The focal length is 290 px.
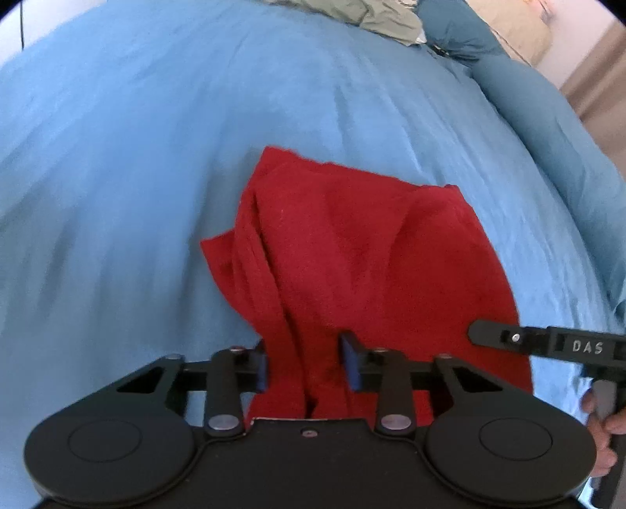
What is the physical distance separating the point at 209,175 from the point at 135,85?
162 mm

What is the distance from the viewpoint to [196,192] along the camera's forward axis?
18.3 centimetres

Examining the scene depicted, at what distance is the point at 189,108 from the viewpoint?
0.220 metres

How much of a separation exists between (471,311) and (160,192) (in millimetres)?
227

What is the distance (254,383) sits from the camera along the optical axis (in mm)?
99

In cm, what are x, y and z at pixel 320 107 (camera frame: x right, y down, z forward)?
(1.1, -18.0, 28.5)

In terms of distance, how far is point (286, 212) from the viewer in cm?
17.2

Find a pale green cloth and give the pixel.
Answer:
(375,17)

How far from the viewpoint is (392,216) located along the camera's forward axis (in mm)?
193

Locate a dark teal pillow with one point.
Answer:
(454,27)

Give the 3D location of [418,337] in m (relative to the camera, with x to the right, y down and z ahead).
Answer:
(0.067, 0.042, 0.168)

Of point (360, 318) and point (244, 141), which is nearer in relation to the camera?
point (360, 318)

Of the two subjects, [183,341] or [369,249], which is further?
[369,249]

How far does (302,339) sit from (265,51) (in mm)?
395

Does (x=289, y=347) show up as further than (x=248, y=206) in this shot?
No

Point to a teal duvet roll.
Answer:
[548,129]

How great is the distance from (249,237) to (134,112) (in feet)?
0.577

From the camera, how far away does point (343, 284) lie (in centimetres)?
16.4

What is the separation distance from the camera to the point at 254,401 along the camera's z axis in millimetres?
131

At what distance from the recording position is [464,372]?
8.3cm

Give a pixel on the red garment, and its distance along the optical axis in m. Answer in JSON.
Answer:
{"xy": [352, 255], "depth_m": 0.175}
